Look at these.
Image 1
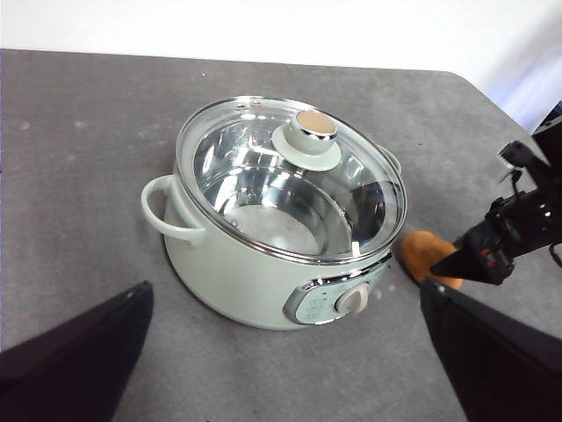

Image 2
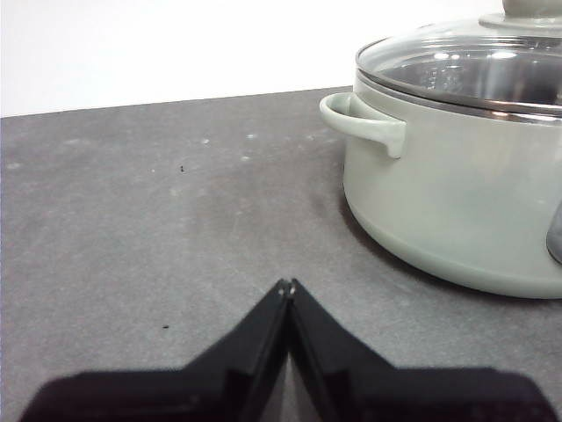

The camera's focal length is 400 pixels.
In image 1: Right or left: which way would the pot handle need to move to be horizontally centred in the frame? right
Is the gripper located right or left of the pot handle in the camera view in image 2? left
